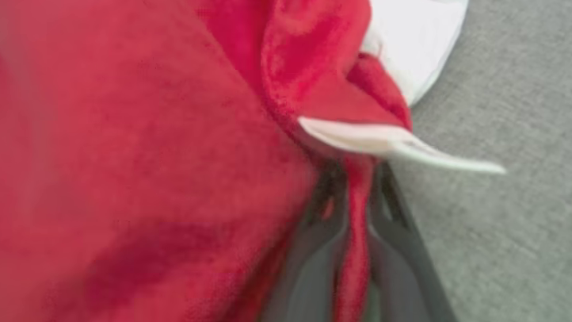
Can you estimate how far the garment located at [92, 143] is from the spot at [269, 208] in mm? About 36 mm.
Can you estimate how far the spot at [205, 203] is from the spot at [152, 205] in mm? About 10 mm.
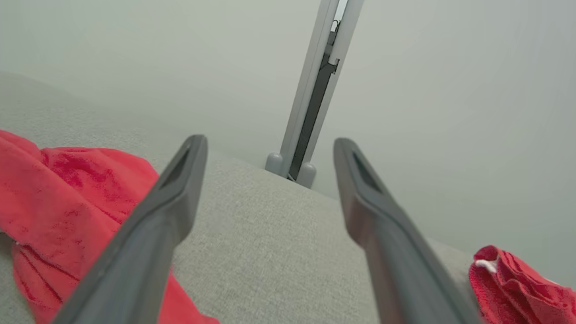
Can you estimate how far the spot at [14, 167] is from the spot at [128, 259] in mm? About 239 mm.
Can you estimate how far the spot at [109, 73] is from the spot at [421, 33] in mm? About 796 mm.
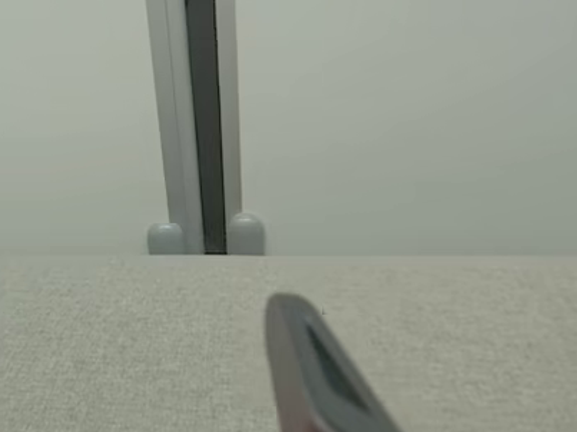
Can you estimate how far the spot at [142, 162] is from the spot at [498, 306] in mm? About 453 mm.
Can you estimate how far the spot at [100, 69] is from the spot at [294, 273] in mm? About 388 mm.
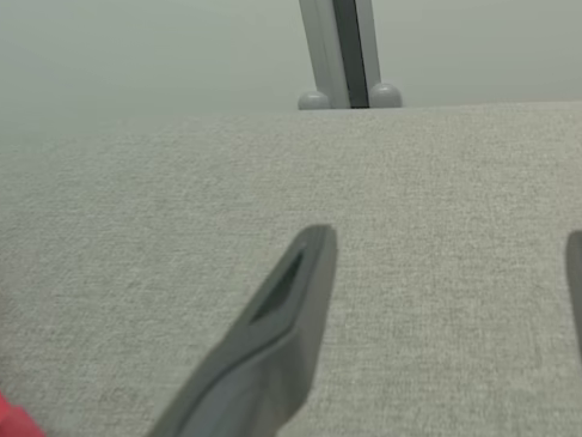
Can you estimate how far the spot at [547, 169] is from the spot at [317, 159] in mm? About 121 mm.
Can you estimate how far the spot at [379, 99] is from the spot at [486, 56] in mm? About 140 mm.
